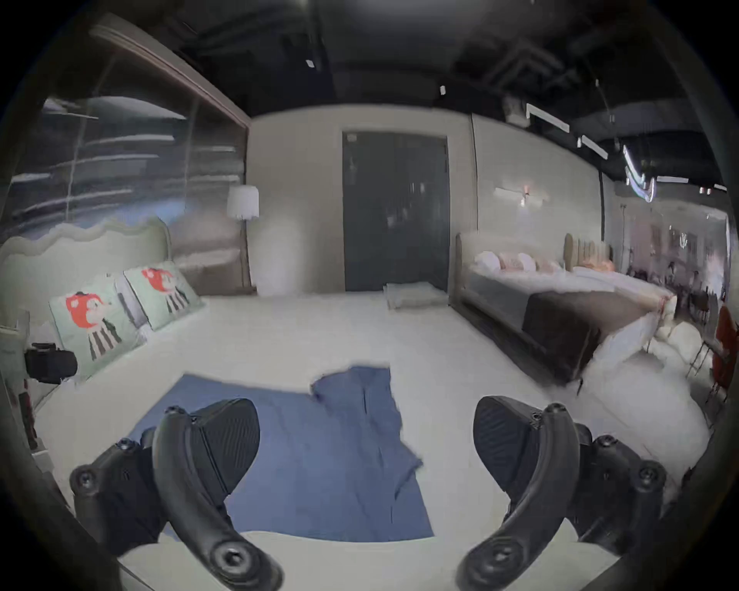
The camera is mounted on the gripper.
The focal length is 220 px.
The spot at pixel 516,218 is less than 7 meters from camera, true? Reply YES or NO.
YES.
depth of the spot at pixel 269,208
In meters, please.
2.59 meters.
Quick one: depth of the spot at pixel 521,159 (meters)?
2.49 meters.
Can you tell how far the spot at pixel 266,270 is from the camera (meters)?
2.79 meters.
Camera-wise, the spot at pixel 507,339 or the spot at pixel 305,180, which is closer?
The spot at pixel 507,339.
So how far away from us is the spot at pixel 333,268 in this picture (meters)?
2.85 meters.
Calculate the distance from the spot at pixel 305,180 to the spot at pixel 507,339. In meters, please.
2.96 meters.
